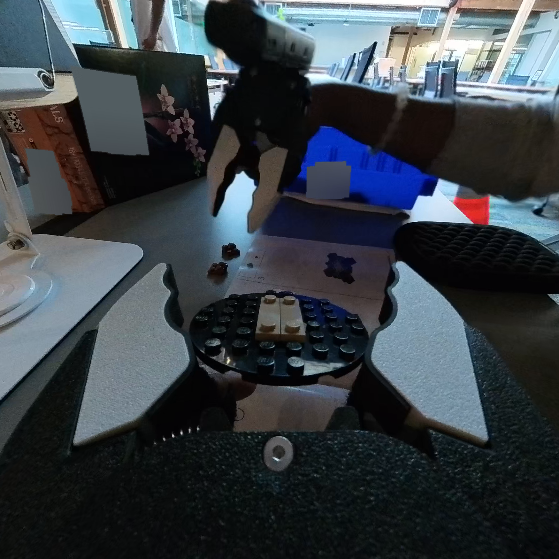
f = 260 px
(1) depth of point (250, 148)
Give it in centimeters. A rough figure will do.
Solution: Depth: 27 centimeters.
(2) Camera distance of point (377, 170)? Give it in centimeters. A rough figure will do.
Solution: I'd say 37 centimeters.
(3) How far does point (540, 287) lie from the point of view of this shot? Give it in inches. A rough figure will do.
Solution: Depth: 11 inches.
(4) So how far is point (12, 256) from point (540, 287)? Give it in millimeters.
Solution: That's roughly 554 millimeters.
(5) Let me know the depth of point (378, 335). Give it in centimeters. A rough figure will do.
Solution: The camera is 8 centimeters from point (378, 335).
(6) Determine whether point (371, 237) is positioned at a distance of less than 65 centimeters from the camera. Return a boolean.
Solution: true
